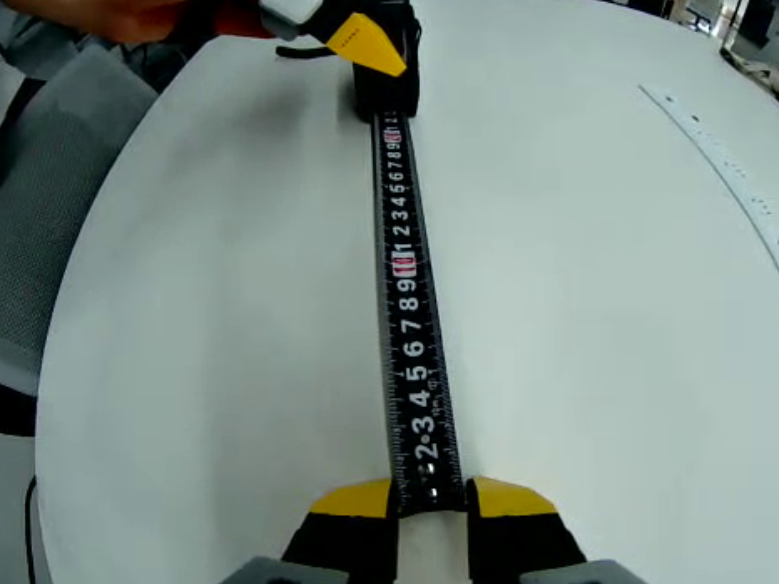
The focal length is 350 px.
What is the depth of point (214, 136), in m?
0.23
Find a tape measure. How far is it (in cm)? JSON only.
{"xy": [423, 450], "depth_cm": 11.4}
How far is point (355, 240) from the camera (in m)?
0.18
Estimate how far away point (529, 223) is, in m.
0.18
